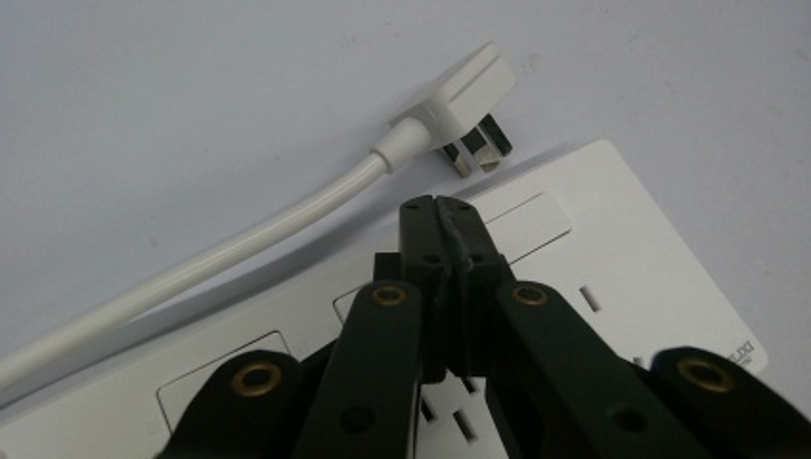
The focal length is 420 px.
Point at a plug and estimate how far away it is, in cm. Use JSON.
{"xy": [452, 109], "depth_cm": 12.2}
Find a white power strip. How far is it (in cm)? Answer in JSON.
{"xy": [586, 238], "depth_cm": 12.3}
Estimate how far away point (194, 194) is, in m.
0.135
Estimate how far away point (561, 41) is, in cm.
18.4
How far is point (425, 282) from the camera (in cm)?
7.8
